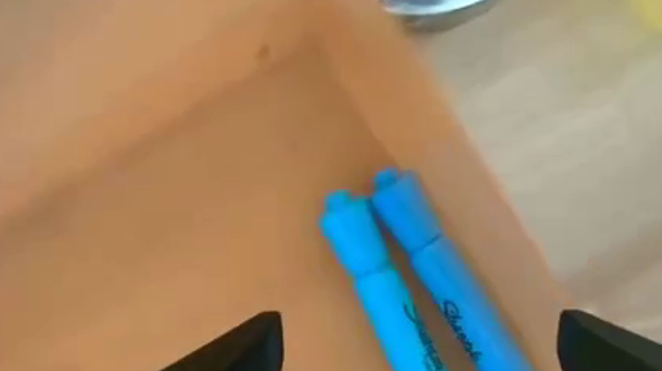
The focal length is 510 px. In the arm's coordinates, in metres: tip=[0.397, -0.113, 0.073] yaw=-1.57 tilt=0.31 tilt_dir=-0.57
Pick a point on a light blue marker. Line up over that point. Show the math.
Light blue marker: at (401, 205)
Spot straight below the gripper: (378, 288)
Error right in the image ≈ 0.008 m
Error up in the image ≈ 0.028 m
Image right, in the arm's axes = (cos(yaw), sin(yaw)) = (cos(-1.57), sin(-1.57)) = (0.001, -1.000)
Image up, in the arm's axes = (-sin(yaw), cos(yaw)) = (1.000, 0.001)
Move = error right × image right + error up × image up = 0.008 × (0.001, -1.000) + 0.028 × (1.000, 0.001) = (0.028, -0.008) m
New position = tip + move = (0.397, -0.113) + (0.028, -0.008) = (0.425, -0.121) m
Length of the move = √(0.028² + (-0.008)²) = 0.029 m
Lined up before moving (within 0.02 m)? 0.029 ≥ 0.02, so no
